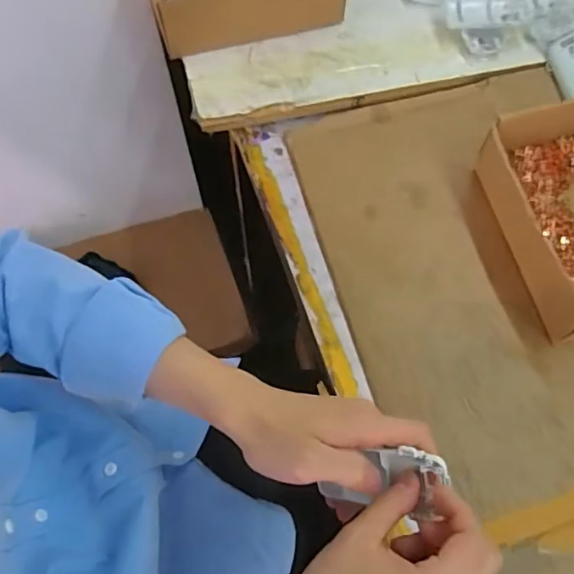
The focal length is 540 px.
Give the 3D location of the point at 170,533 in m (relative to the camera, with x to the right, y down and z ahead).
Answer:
(-0.097, 0.211, 0.442)

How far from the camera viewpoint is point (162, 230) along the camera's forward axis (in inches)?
38.46

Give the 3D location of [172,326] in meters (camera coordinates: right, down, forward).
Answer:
(-0.084, 0.032, 0.403)

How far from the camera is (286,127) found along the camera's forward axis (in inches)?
23.71

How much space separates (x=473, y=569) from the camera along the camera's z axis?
27.3 cm

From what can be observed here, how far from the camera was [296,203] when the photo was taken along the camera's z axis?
22.52 inches

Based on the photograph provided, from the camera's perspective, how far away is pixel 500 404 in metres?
0.459

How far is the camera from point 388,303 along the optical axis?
50.3 cm

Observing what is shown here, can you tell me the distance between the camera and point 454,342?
48.3 centimetres

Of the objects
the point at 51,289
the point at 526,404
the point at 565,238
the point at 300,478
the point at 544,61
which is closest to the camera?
the point at 300,478

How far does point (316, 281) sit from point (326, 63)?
25.2 cm

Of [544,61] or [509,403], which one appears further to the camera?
[544,61]

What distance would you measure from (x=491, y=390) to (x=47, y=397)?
0.395 m

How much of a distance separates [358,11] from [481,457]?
511mm

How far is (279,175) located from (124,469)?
33.2 centimetres

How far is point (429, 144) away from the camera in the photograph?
0.591 metres

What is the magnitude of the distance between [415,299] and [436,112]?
231mm

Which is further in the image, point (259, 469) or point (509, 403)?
point (509, 403)

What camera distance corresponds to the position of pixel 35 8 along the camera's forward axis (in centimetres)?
68.0

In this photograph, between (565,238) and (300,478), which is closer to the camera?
(300,478)

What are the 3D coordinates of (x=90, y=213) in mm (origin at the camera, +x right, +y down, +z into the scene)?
(-324, -116, 920)

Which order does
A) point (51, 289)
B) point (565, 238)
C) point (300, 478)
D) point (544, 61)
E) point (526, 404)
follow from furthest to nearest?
point (544, 61) > point (565, 238) > point (526, 404) > point (51, 289) > point (300, 478)

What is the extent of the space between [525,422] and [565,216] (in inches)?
8.43
